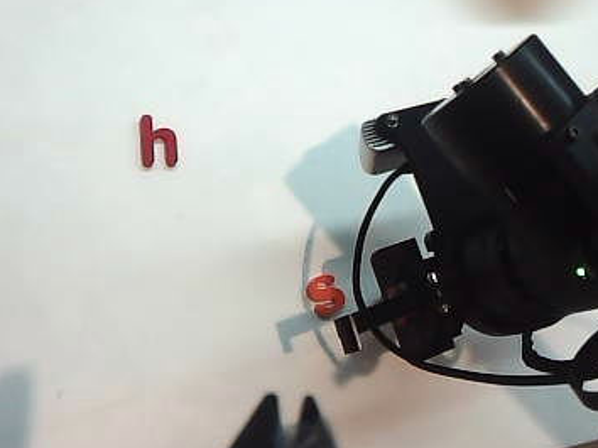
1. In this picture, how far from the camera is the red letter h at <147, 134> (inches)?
18.0
